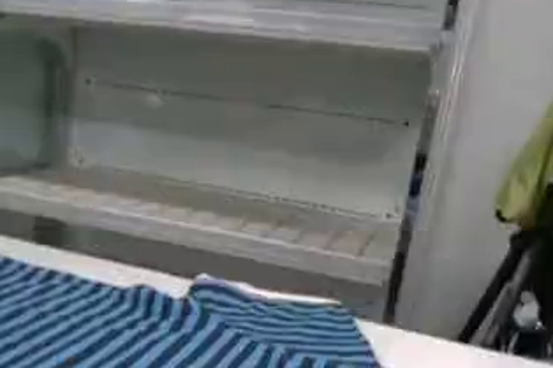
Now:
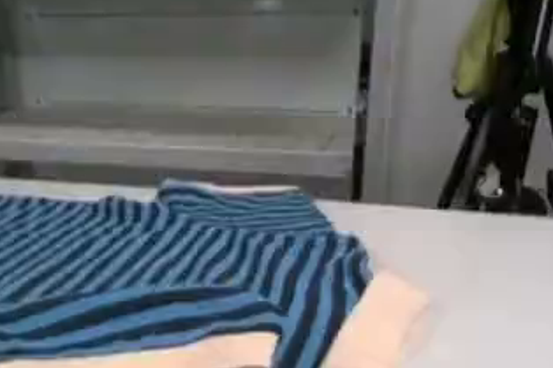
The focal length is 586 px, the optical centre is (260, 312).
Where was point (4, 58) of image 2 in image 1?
[56, 117]
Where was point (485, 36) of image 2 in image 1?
[536, 167]
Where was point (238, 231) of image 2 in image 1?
[274, 347]
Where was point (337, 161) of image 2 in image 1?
[374, 268]
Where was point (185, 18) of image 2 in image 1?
[239, 105]
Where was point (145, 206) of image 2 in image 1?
[176, 301]
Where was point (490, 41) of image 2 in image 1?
[541, 173]
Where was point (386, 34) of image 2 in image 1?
[434, 148]
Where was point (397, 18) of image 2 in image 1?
[447, 135]
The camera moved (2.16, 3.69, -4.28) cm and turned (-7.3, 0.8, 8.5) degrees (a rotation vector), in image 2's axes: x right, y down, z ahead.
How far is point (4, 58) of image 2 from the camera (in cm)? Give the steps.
In image 1: (56, 117)
Lens distortion: small
Without the rotation = (56, 117) rotated by (7.3, -0.8, -8.5) degrees = (3, 64)
Shift in y = 64 − 58 = 6 px, too small to triangulate
Depth by eye ≈ 142.7 cm
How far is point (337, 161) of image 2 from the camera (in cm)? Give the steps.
In image 1: (374, 268)
Lens distortion: small
Without the rotation = (374, 268) rotated by (7.3, -0.8, -8.5) degrees = (354, 176)
Shift in x = 354 − 337 = 17 px
Pixels from centre = 354 − 260 = 94 px
Depth = (focal length × move right − pixels from centre × move ahead) / shift = (586 × 2.16 − 94 × (-4.28)) / 17 = (1265.76 − (-402.32)) / 17 = 1668.08 / 17 = 98.1 cm
